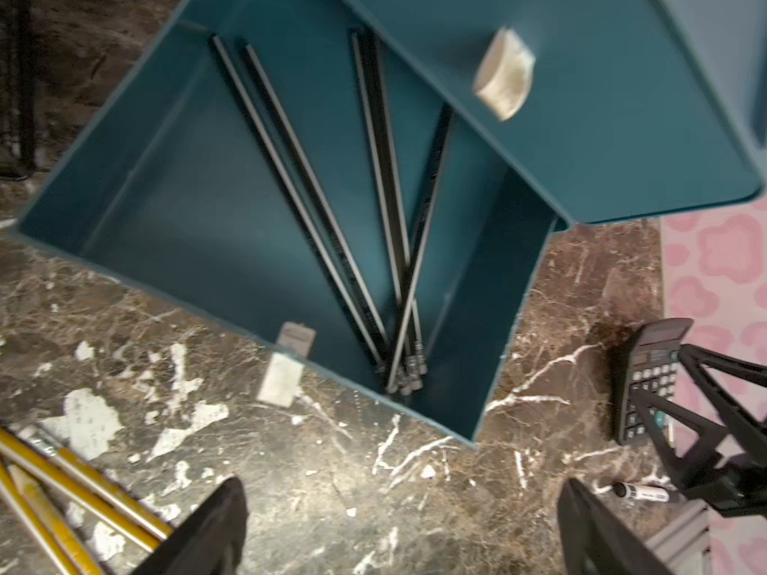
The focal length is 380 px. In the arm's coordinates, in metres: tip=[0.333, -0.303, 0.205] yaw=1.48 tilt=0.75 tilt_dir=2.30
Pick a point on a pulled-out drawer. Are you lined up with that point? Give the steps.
Pulled-out drawer: pixel (137, 192)
Going straight down, the gripper lands at: (248, 378)
Offset right in the image ≈ -0.062 m
Offset up in the image ≈ 0.094 m
Image right, in the arm's axes = (cos(yaw), sin(yaw)) = (cos(1.48), sin(1.48)) = (0.091, 0.996)
Image up, in the arm's axes = (-sin(yaw), cos(yaw)) = (-0.996, 0.091)
Move = offset right × image right + offset up × image up = -0.062 × (0.091, 0.996) + 0.094 × (-0.996, 0.091) = (-0.099, -0.053) m
Goal = tip + move = (0.333, -0.303) + (-0.099, -0.053) = (0.234, -0.356) m
Distance to move = √((-0.099)² + (-0.053)²) = 0.112 m
Lined up (within 0.02 m)? 0.112 ≥ 0.02, so no
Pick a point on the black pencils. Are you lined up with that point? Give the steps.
Black pencils: pixel (388, 209)
Going straight down, the gripper lands at: (248, 378)
Offset right in the image ≈ 0.060 m
Offset up in the image ≈ 0.099 m
Image right, in the arm's axes = (cos(yaw), sin(yaw)) = (cos(1.48), sin(1.48)) = (0.091, 0.996)
Image up, in the arm's axes = (-sin(yaw), cos(yaw)) = (-0.996, 0.091)
Move = offset right × image right + offset up × image up = 0.060 × (0.091, 0.996) + 0.099 × (-0.996, 0.091) = (-0.093, 0.069) m
Goal = tip + move = (0.333, -0.303) + (-0.093, 0.069) = (0.240, -0.234) m
Distance to move = √((-0.093)² + 0.069²) = 0.116 m
Lined up (within 0.02 m)? 0.116 ≥ 0.02, so no
